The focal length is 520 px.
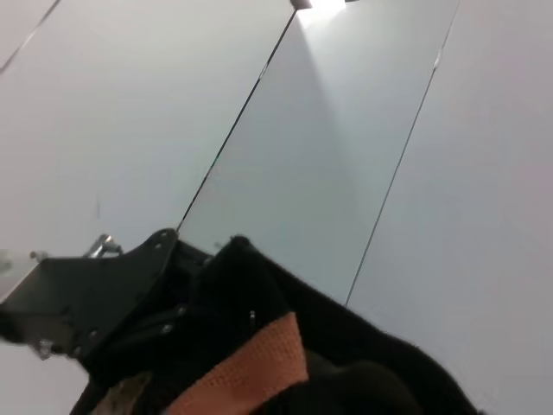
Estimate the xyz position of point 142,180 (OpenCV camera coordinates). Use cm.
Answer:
(-23.1, -4.7, 86.4)

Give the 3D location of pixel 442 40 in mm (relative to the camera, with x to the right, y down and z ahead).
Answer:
(275, -289, 905)

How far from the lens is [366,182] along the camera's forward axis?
801 mm

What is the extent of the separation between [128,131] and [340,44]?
0.451 m

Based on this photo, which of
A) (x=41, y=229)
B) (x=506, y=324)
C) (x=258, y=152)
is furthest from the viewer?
(x=258, y=152)

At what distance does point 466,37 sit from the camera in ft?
2.901

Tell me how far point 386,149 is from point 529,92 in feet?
0.706

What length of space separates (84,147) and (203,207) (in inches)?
9.00

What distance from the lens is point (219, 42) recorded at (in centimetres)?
96.9

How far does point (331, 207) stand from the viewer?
0.802m

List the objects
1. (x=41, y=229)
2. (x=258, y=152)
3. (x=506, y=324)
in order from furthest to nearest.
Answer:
(x=258, y=152), (x=41, y=229), (x=506, y=324)

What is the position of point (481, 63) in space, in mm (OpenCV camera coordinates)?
(315, -230, 836)

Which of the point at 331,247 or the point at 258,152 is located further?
the point at 258,152

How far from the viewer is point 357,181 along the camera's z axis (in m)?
0.810

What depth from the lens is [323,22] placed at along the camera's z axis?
1090 mm

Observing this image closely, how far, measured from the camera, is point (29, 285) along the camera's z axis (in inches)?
10.59

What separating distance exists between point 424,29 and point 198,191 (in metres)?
0.499

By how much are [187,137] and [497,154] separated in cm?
50.8

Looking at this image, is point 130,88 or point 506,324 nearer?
point 506,324

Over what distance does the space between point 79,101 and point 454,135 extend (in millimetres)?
553

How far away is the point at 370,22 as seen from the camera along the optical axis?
1.025 meters

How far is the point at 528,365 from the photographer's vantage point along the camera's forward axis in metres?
0.571

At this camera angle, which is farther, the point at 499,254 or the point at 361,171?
the point at 361,171
